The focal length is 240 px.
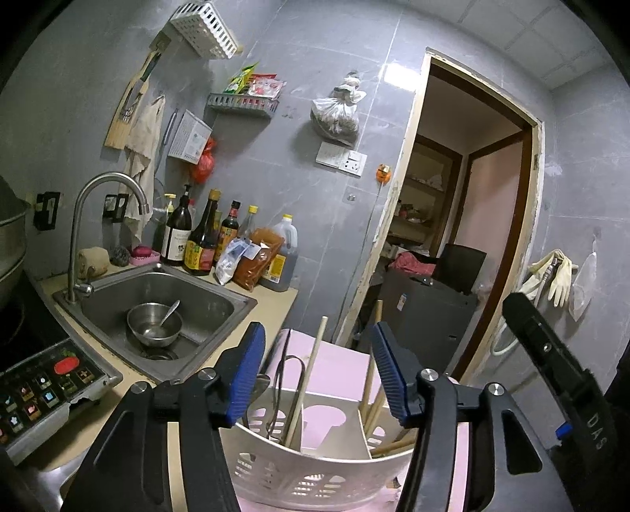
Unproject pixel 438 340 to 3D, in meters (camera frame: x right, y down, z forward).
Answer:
(0.746, 0.459, 1.290)

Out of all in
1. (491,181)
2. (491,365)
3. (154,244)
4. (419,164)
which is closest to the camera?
(154,244)

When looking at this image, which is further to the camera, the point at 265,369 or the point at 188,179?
the point at 188,179

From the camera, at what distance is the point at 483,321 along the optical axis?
0.98 meters

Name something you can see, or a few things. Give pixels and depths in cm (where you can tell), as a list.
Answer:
- curved tap [108, 176]
- bowl [154, 327]: 55.7 cm
- thin dark wire-handled utensil [278, 388]
- steel sink [221, 292]: 64.0 cm
- pale wooden chopstick [303, 388]: 18.9 cm

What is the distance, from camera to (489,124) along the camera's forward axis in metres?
1.40

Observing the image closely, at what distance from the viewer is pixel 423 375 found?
0.08m

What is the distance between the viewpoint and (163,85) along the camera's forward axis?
1.442 ft

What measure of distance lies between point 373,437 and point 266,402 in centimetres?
12.4

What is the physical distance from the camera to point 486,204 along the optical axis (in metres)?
1.43

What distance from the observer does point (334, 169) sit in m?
0.81

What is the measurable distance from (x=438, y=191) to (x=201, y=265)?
6.942 ft

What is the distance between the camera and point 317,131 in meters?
0.78

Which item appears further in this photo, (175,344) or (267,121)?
(267,121)

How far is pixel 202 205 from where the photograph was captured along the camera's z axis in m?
0.85

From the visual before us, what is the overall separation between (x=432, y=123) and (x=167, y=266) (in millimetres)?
2375

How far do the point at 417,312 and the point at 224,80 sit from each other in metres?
1.48

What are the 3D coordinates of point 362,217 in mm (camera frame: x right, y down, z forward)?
(163, -173, 844)
